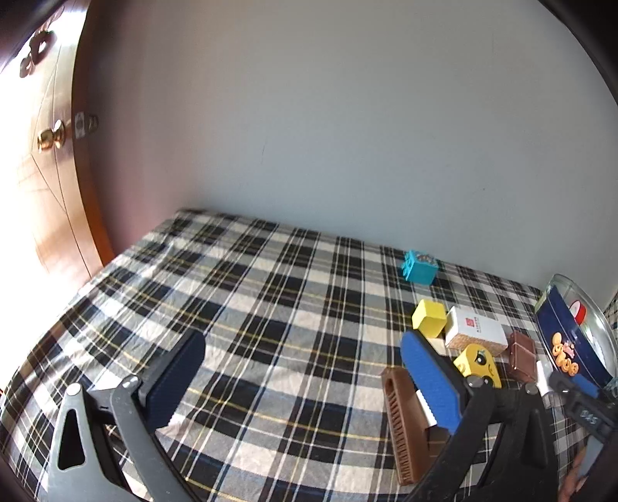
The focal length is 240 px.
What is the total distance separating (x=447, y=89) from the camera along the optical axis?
216 millimetres

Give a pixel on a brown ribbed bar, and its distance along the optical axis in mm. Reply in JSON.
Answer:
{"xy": [402, 425], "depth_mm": 124}

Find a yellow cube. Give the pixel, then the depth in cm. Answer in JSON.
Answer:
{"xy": [429, 319], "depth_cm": 20.1}

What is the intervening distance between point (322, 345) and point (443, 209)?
0.281 m

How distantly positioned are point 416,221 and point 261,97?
0.307 metres

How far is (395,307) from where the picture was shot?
0.807ft

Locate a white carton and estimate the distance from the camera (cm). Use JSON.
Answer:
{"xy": [477, 330], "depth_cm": 18.8}

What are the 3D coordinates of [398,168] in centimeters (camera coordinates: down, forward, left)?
(-13.8, 30.3, -13.9)

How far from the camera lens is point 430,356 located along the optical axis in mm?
77

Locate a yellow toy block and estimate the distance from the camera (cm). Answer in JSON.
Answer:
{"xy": [479, 365], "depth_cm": 14.8}

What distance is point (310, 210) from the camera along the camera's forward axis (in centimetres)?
36.5

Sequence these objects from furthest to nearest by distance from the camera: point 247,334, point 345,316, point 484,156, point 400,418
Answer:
point 484,156 > point 345,316 > point 247,334 > point 400,418

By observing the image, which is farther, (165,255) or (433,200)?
(433,200)

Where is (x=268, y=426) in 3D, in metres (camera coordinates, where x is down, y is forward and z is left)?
(0.112, 0.134, 0.023)

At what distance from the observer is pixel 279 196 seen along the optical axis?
0.364 m

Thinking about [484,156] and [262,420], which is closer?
[262,420]

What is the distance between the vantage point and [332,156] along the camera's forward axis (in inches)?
12.47

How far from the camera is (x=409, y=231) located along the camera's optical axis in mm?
344

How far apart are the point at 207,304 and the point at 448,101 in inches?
15.94

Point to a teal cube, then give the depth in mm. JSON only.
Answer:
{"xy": [419, 267], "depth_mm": 275}

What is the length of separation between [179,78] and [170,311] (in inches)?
15.61

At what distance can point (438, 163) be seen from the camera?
11.08 inches

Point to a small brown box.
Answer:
[522,355]
